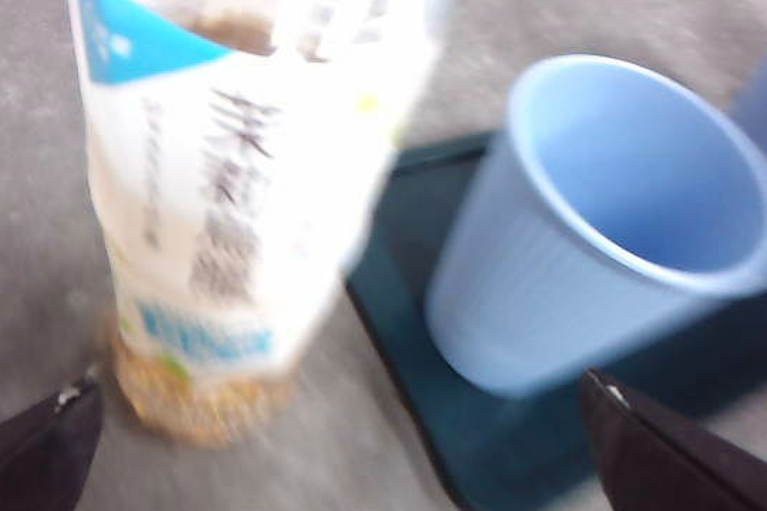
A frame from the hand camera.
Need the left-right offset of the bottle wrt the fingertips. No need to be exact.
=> Left: 1 cm
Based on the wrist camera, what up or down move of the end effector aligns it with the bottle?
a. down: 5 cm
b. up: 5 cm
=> b
